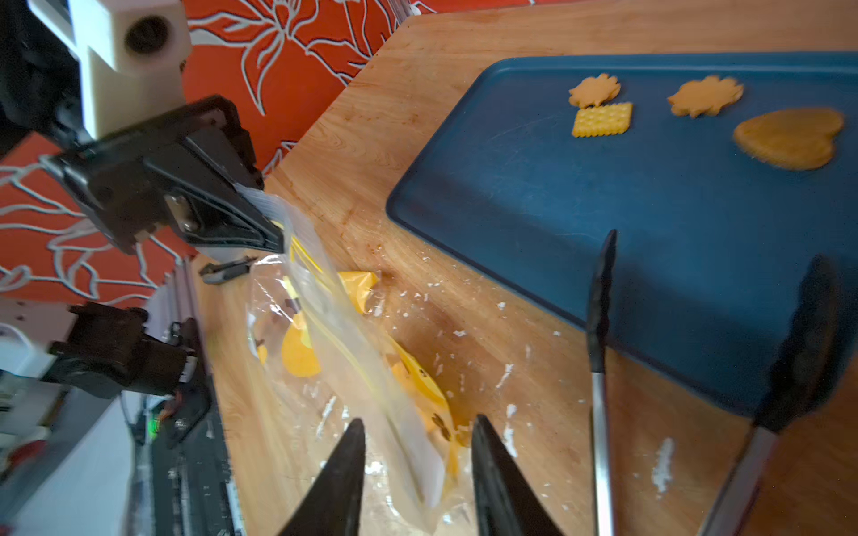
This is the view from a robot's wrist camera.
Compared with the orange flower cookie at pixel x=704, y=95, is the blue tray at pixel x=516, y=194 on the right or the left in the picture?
left
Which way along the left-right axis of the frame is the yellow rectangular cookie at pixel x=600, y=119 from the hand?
right
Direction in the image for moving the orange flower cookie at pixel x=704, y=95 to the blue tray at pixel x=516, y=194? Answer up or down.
down
